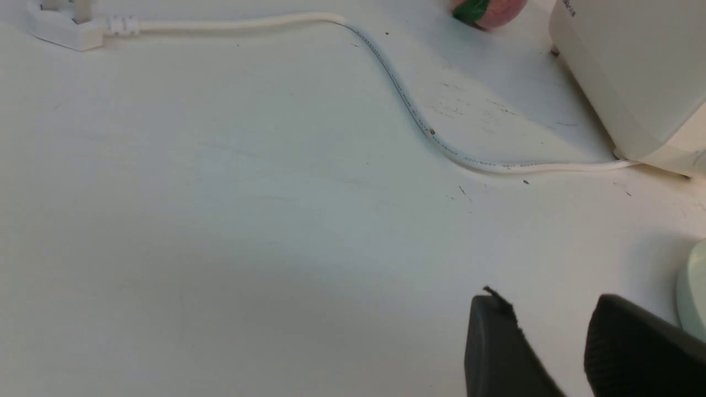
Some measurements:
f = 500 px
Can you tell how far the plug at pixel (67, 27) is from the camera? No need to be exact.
~10 in
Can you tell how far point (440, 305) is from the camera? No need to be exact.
~10 in
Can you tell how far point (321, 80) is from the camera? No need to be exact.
~13 in
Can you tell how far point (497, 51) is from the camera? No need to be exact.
~19 in
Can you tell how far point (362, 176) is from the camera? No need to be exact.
~11 in
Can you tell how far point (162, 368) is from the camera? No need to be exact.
~7 in
